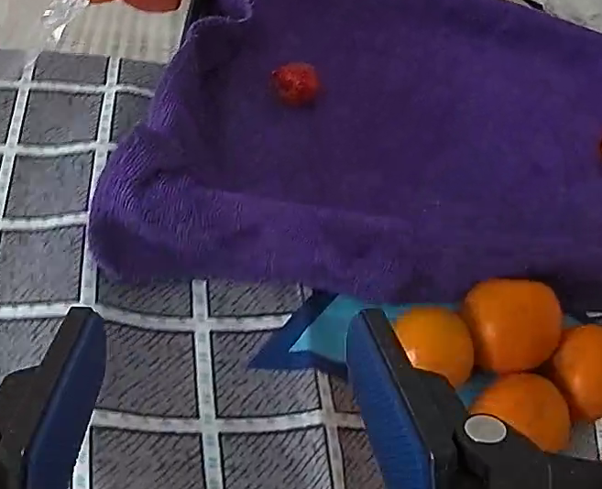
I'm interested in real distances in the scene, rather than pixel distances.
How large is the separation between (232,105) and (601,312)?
0.207 metres

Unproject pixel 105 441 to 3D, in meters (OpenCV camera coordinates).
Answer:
(-0.060, 0.065, 0.165)

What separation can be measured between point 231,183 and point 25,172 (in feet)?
0.291

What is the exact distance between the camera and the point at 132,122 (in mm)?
240

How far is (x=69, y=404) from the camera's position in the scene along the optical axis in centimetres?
8.2

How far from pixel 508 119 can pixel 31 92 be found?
26.4cm

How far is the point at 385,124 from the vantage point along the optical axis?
284 millimetres

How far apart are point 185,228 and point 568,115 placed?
0.891ft

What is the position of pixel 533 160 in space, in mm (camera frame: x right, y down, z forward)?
(133, -44, 298)

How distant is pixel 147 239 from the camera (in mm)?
193

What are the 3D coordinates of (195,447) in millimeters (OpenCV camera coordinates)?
(-33, 68, 176)

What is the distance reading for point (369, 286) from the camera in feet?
0.723

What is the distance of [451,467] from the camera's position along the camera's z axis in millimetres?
72

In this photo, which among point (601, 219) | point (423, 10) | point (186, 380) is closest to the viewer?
point (186, 380)

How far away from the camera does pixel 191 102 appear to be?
22.4 centimetres

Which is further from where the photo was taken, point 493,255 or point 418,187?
point 418,187

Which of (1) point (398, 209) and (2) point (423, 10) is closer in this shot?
(1) point (398, 209)

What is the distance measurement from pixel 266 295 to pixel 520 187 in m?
0.154

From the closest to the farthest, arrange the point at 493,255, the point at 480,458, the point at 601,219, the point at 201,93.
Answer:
the point at 480,458
the point at 493,255
the point at 201,93
the point at 601,219

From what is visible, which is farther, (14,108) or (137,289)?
(14,108)

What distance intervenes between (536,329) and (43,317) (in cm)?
17.9

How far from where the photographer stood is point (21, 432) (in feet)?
0.231

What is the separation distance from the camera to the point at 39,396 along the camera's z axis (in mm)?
78
